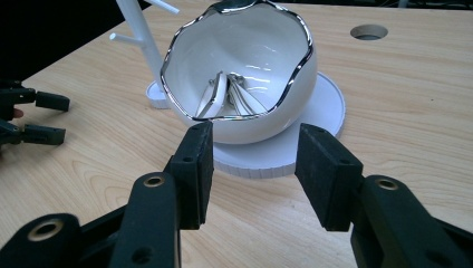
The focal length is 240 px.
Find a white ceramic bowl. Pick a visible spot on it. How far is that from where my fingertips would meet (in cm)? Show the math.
Where the fingertips would meet: at (255, 148), depth ≈ 11.2 cm
White ceramic bowl: at (247, 39), depth ≈ 25.0 cm
Forward = object depth − fingertip depth = 25.0 − 11.2 = 13.8 cm
Right of the fingertips ≈ 0.3 cm
Down from the fingertips ≈ -10.4 cm
Total distance = √(forward² + right² + down²) = √(13.8² + 0.3² + (-10.4)²) = 17.3 cm
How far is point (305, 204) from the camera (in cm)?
19.8
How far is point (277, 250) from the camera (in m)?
0.179
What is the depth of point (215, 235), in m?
0.196
